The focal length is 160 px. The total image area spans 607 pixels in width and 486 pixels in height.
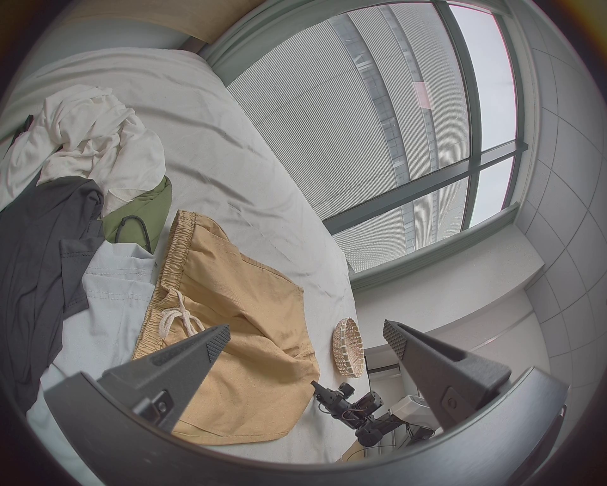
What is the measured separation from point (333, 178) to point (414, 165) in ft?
2.42

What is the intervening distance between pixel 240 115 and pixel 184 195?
26.25 inches

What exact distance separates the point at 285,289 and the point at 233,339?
25.4cm

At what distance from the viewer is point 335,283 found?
1016mm

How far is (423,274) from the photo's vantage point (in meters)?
1.81

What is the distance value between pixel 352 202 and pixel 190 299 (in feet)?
4.77

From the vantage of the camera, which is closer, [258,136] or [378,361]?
[258,136]

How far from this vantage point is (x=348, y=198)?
1.41m

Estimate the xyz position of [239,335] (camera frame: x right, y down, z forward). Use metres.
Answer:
(-0.116, 0.169, 0.264)

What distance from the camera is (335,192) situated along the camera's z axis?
135.5 centimetres

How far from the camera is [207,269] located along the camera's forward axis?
229mm

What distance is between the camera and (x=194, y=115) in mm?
366

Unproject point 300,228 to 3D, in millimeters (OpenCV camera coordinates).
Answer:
(-13, -77, 841)

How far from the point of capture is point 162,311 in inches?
6.82

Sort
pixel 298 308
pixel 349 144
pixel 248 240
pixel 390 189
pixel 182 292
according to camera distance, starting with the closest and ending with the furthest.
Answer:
pixel 182 292 < pixel 248 240 < pixel 298 308 < pixel 349 144 < pixel 390 189

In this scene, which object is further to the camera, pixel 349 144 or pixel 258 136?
pixel 349 144

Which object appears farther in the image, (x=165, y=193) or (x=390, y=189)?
(x=390, y=189)

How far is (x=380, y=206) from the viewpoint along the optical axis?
132.8 centimetres

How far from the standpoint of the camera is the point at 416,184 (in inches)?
48.61

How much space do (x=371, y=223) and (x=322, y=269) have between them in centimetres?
87.8

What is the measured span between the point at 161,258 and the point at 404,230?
6.217 feet

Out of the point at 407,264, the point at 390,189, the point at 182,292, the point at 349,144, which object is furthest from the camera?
the point at 407,264

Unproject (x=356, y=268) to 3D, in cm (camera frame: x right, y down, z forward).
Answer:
(66.9, 31.1, 197.9)
